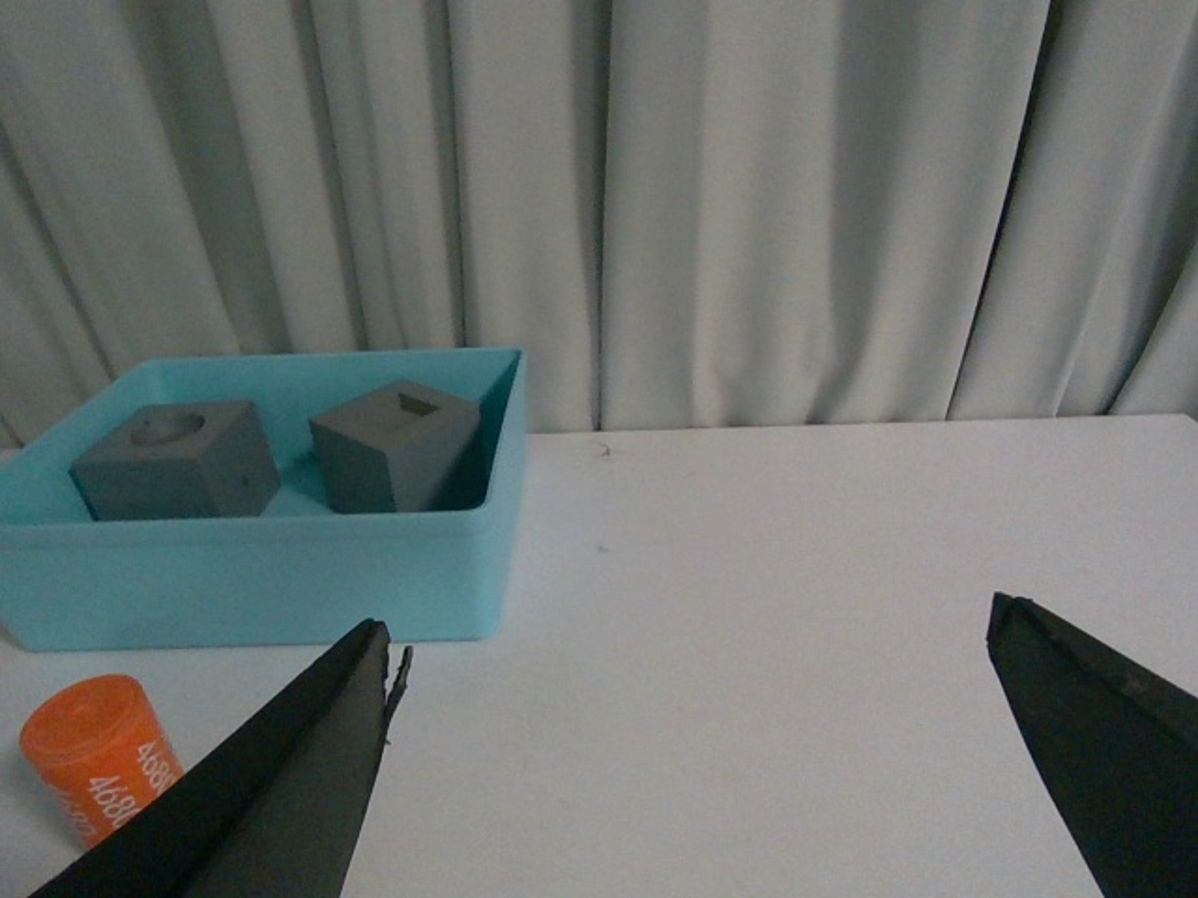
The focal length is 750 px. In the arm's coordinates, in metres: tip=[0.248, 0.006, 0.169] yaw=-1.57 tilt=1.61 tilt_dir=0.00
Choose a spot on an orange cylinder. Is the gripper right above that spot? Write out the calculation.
Orange cylinder: at (98, 747)
Where the gripper would land: below the picture
Offset right in the picture ≈ -0.223 m
Offset up in the picture ≈ 0.139 m
Picture right, in the arm's axes = (cos(yaw), sin(yaw)) = (cos(-1.57), sin(-1.57)) = (0.001, -1.000)
Picture up, in the arm's axes = (-sin(yaw), cos(yaw)) = (1.000, 0.001)
Move = offset right · picture right + offset up · picture up = -0.223 · (0.001, -1.000) + 0.139 · (1.000, 0.001) = (0.139, 0.223) m
Goal = tip + move = (0.248, 0.006) + (0.139, 0.223) = (0.387, 0.229) m
Distance to move = √(0.139² + 0.223²) = 0.263 m
Lined up (within 0.02 m)? 0.263 ≥ 0.02, so no
